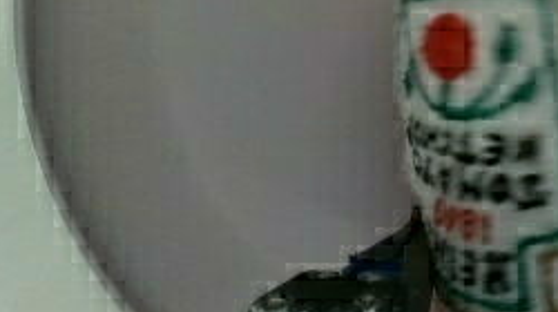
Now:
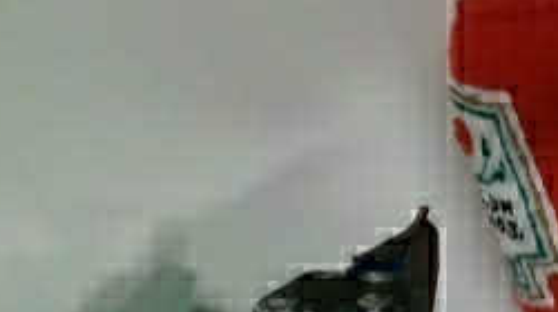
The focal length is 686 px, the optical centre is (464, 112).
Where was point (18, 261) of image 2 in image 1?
out of view
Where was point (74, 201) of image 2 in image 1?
out of view
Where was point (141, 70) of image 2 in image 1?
out of view
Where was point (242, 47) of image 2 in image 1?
out of view
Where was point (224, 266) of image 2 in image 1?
out of view
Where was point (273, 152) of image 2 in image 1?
out of view
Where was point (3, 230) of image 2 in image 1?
out of view
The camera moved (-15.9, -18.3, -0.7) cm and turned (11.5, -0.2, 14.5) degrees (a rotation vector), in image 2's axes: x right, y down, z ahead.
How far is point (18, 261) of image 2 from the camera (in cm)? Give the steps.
Match in image 1: out of view, so can't triangulate
Estimated depth ≈ 21.6 cm
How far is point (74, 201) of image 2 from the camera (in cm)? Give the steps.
Match in image 1: out of view, so can't triangulate
Estimated depth ≈ 21.8 cm
